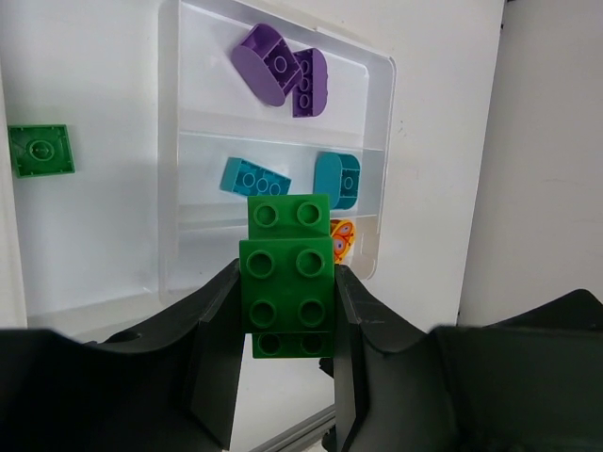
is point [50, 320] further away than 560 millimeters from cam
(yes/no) No.
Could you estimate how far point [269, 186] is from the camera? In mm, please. 359 millimeters.
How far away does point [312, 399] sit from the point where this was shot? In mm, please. 503 millimeters.
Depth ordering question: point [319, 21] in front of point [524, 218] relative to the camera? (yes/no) Yes.
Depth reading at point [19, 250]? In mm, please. 250 millimeters.
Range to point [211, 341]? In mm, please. 88 millimeters.
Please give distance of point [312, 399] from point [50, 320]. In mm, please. 349 millimeters.
